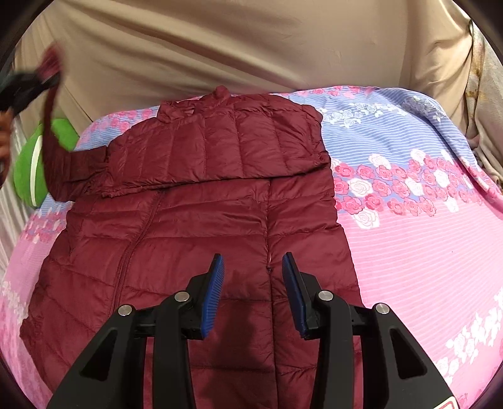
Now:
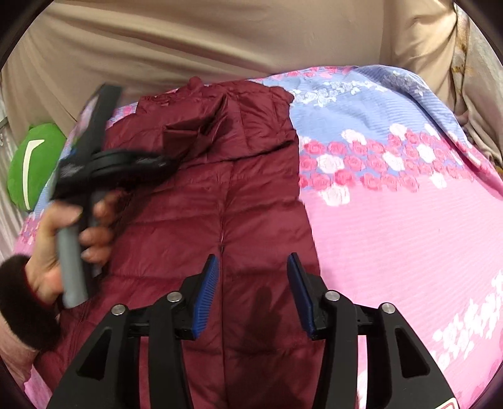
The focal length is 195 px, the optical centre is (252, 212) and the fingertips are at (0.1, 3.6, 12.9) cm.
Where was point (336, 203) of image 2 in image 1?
[368, 226]
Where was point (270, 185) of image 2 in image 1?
[311, 208]
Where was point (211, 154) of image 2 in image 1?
[247, 170]
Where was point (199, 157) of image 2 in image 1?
[234, 172]
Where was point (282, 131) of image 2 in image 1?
[316, 153]
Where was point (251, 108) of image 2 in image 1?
[285, 127]
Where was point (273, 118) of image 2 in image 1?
[308, 139]
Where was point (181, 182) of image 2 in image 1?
[216, 197]
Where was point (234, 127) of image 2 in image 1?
[270, 144]
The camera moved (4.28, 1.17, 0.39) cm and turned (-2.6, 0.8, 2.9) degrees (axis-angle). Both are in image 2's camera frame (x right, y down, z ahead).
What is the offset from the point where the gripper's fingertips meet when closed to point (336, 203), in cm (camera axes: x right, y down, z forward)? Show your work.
Same point in image 1: (368, 226)
Lens distortion: too large to triangulate
Depth ≈ 20.1 cm
Right of the camera ≈ 9.3 cm
Down from the camera ≈ -1.0 cm
Offset = (right, down, depth) − fingertips = (9.3, -1.0, 20.1) − (0.1, 3.6, 12.9) = (9.2, -4.6, 7.2) cm
Would the fingertips close on that exact spot? no
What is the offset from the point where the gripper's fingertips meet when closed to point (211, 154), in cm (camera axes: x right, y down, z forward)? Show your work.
Same point in image 1: (247, 170)
Lens distortion: too large to triangulate
Depth ≈ 25.8 cm
Right of the camera ≈ -5.7 cm
Down from the camera ≈ -8.0 cm
Offset = (right, down, depth) − fingertips = (-5.7, -8.0, 25.8) − (0.1, 3.6, 12.9) = (-5.8, -11.6, 12.9) cm
Would the fingertips close on that exact spot? no
